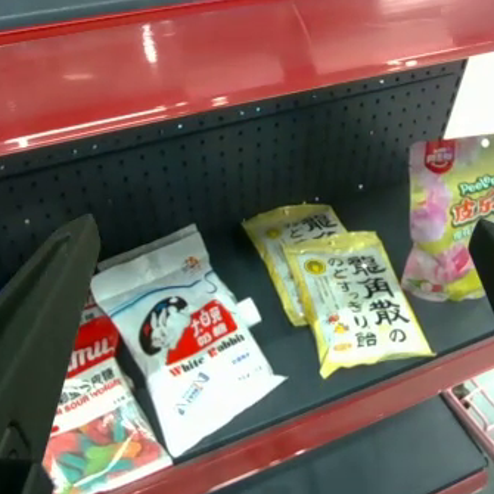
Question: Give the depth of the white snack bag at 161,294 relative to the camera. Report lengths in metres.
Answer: Somewhere near 0.549 metres.

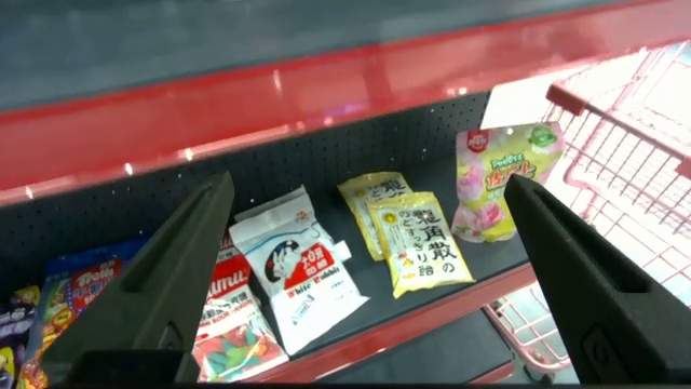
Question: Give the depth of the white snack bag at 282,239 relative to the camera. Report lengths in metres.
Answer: Somewhere near 0.563 metres.

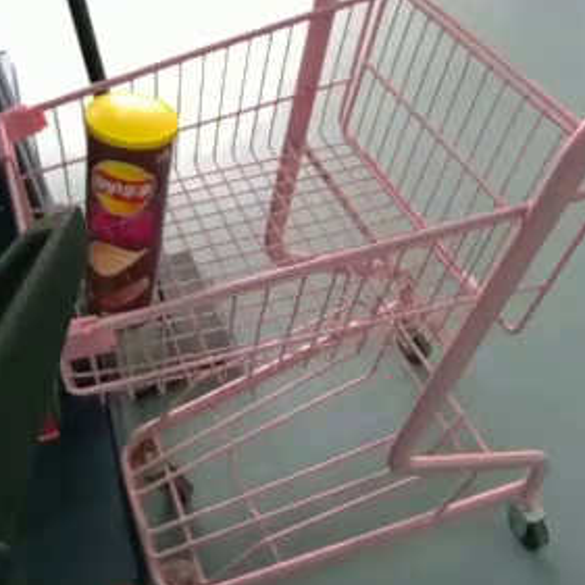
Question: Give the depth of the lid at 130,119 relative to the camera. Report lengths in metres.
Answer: Somewhere near 0.505 metres.

